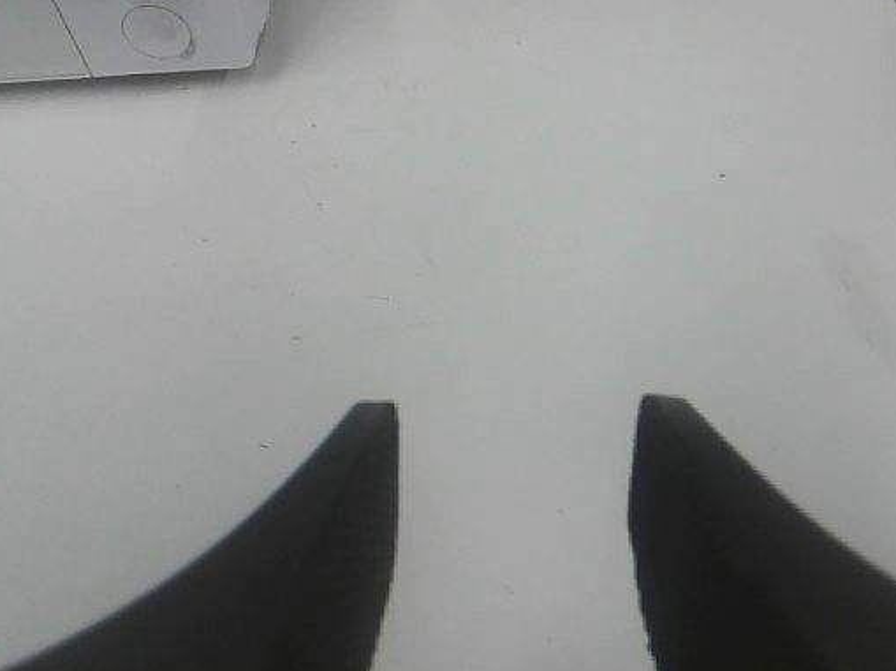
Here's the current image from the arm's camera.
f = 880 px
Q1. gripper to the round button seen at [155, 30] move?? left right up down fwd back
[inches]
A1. 7.4 left, 0.2 up, 15.7 forward

